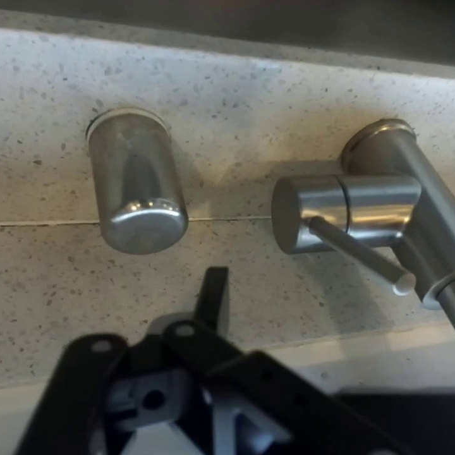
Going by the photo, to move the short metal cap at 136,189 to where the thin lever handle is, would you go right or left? Right.
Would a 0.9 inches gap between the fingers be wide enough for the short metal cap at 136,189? No.
